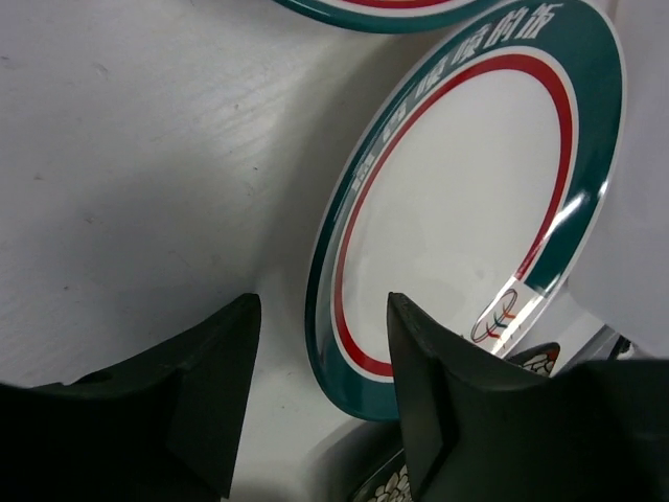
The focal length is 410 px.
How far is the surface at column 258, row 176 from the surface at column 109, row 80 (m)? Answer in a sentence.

From the surface at column 258, row 176 to the surface at column 109, row 80 it is 0.047 m.

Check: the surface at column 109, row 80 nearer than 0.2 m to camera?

yes

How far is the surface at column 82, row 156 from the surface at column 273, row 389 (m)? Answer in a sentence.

The real-world distance between the surface at column 82, row 156 and the surface at column 273, row 389 is approximately 0.121 m.

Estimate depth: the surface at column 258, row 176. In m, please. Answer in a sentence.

The camera sees the surface at column 258, row 176 at a depth of 0.129 m.

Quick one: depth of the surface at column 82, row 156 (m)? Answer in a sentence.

Relative to the camera, the surface at column 82, row 156 sits at a depth of 0.099 m.

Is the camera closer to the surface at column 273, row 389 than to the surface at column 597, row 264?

yes

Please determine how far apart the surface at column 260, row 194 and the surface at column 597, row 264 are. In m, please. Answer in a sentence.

From the surface at column 260, row 194 to the surface at column 597, row 264 it is 0.255 m.

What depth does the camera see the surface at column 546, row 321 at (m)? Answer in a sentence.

The camera sees the surface at column 546, row 321 at a depth of 0.337 m.

